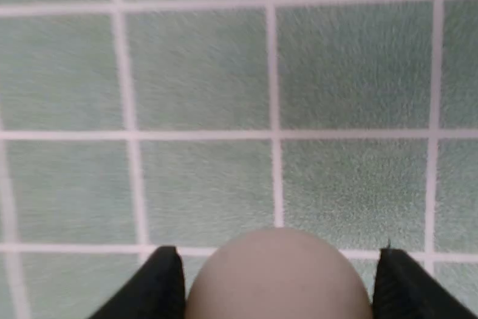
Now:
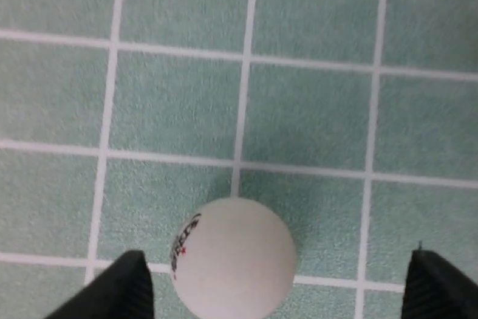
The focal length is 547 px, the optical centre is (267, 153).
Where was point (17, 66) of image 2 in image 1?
out of view
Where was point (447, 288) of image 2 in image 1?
on the gripper
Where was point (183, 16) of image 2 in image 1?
out of view
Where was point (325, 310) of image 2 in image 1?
out of view
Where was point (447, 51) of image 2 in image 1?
out of view
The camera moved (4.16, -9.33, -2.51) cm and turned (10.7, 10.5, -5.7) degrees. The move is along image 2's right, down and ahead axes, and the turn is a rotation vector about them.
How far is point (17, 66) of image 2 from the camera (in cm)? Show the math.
Match in image 1: out of view, so can't triangulate
Depth ≈ 19.6 cm
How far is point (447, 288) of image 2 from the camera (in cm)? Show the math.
Match in image 1: it moves with the camera, so can't triangulate
Depth ≈ 9.6 cm
